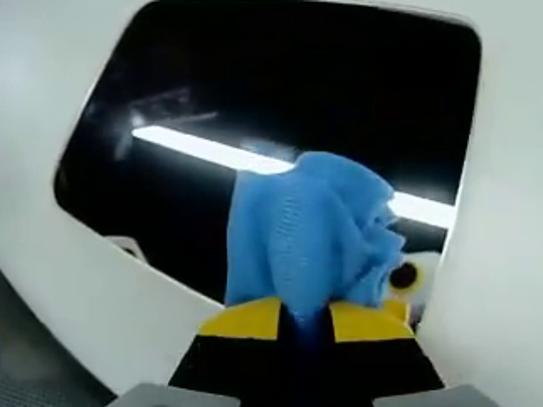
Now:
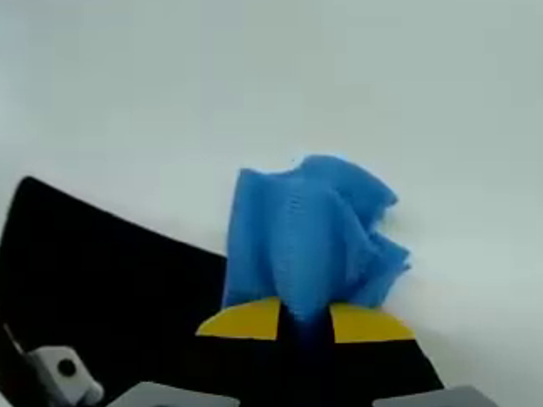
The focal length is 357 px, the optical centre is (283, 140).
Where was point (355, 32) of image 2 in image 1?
out of view
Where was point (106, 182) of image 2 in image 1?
out of view
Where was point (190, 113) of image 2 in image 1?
out of view
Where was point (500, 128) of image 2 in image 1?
out of view
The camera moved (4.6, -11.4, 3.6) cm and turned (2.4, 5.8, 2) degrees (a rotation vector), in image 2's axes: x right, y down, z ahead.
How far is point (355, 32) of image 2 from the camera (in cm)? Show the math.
Match in image 1: out of view, so can't triangulate
Depth: about 18.4 cm
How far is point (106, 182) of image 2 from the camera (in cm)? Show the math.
Match in image 1: out of view, so can't triangulate
Depth: about 18.2 cm
